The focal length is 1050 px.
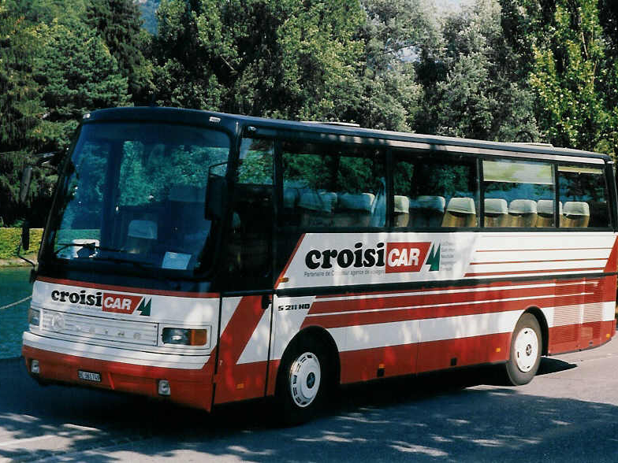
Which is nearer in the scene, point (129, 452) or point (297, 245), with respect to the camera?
point (129, 452)

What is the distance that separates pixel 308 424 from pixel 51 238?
334cm

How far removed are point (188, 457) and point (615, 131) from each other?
17031 mm

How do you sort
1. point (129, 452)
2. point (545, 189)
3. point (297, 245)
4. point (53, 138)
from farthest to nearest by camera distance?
1. point (53, 138)
2. point (545, 189)
3. point (297, 245)
4. point (129, 452)

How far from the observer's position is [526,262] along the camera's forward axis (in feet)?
48.4

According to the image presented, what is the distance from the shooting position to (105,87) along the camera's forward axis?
6070cm

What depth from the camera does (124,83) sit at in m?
61.2

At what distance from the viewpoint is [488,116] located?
4909cm

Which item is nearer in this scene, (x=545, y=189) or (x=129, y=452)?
(x=129, y=452)

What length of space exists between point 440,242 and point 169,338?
445 centimetres

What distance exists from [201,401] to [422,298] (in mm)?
3934

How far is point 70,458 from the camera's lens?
9097mm

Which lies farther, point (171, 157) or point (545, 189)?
point (545, 189)

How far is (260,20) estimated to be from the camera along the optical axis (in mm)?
48168

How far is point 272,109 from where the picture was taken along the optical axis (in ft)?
163

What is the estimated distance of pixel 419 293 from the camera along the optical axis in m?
12.9

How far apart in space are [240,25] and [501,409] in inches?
1468

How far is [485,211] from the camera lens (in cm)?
1407

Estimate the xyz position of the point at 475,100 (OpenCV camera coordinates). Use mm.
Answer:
(7905, -6224, 49845)

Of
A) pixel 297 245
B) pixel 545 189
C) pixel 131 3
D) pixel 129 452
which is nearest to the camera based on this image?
pixel 129 452

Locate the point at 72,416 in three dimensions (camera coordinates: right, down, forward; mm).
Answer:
(-2457, 1932, 11011)

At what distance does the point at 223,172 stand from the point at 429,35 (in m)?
45.7

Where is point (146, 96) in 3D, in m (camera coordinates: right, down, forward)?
(-8.30, -6.90, 53.89)
